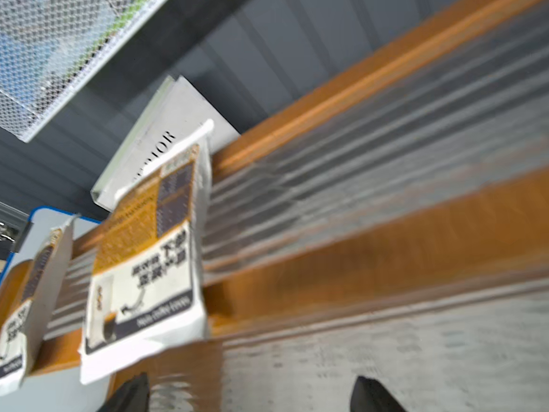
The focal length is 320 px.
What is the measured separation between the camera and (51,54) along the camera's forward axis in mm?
282

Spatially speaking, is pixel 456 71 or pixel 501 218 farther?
pixel 456 71

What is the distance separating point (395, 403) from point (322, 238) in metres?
0.056

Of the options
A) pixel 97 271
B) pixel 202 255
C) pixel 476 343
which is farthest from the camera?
pixel 476 343

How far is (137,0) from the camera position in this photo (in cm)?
24.8

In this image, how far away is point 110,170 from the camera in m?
0.385

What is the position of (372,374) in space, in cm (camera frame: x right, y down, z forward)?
(10.9, 17.6, 35.9)

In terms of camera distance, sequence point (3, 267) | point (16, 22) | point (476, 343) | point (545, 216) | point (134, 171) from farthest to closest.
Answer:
point (3, 267) → point (134, 171) → point (476, 343) → point (16, 22) → point (545, 216)

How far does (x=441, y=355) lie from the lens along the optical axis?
0.332 metres

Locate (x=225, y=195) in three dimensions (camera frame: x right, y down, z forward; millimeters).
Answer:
(-28, -5, 176)

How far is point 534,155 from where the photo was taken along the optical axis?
9.9 cm

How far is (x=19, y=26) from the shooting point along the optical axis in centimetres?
26.2

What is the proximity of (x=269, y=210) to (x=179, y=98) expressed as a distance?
0.925 feet

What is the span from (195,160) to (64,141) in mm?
474

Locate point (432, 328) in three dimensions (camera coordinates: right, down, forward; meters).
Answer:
(0.167, 0.123, 0.348)

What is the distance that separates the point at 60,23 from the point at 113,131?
0.251 meters

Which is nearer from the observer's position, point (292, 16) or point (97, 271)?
point (97, 271)

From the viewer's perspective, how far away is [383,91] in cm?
14.5

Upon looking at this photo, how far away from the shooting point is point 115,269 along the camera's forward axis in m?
0.173

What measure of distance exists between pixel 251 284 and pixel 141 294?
0.200 feet

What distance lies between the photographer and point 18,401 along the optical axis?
1.261ft
